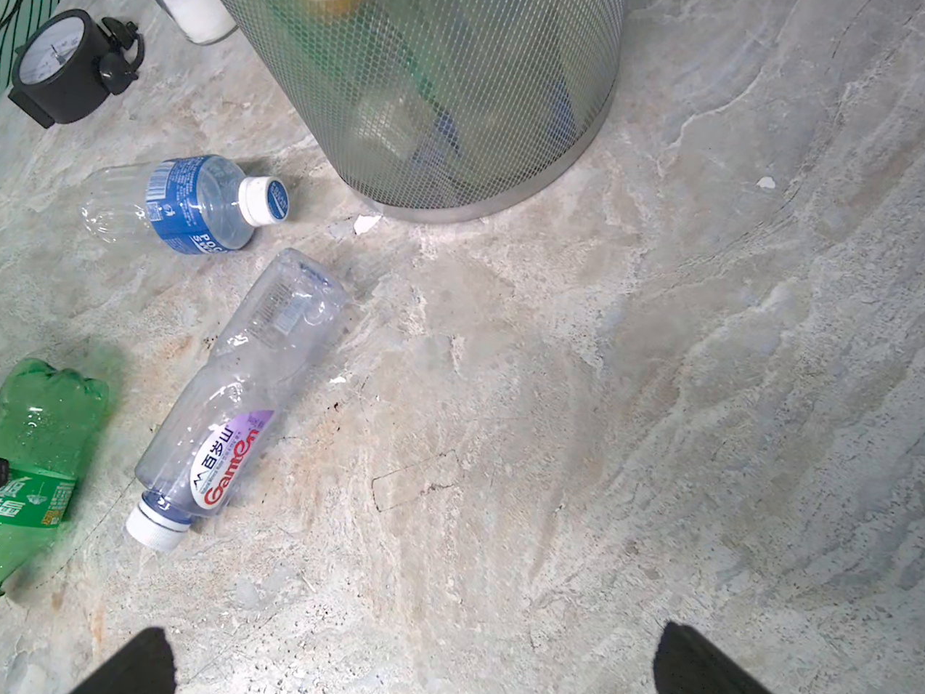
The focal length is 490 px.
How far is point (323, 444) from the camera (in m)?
0.308
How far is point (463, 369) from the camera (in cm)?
29.5
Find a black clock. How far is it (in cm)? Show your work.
Pixel: (75, 67)
Endpoints: (28, 113), (120, 21)
Span in pixels = √((120 − 28)² + (113 − 21)²) = 130 px
Real span ≈ 13.6 cm
Distance = focal length × real span / span in pixels = 490 × 13.6 / 130 = 51.3 cm
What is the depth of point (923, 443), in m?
0.217
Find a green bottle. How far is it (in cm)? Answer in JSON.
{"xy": [50, 404], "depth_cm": 33.6}
